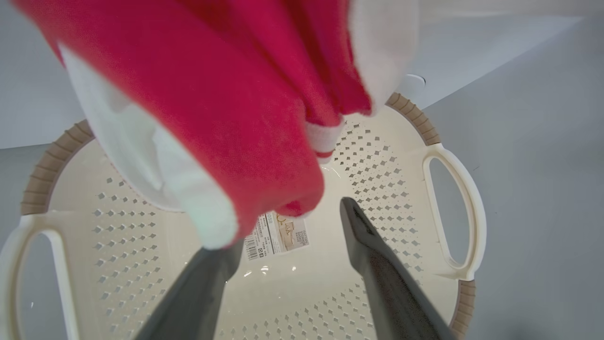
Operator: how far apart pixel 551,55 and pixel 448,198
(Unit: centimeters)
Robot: 44.7 cm
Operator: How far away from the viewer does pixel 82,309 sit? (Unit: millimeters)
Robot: 139 mm
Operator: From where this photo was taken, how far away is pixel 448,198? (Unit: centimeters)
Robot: 34.2 cm
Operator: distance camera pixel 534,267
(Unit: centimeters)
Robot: 35.4 cm
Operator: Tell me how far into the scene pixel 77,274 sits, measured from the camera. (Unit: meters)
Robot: 0.141 m
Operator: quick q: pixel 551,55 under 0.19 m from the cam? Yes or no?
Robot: no
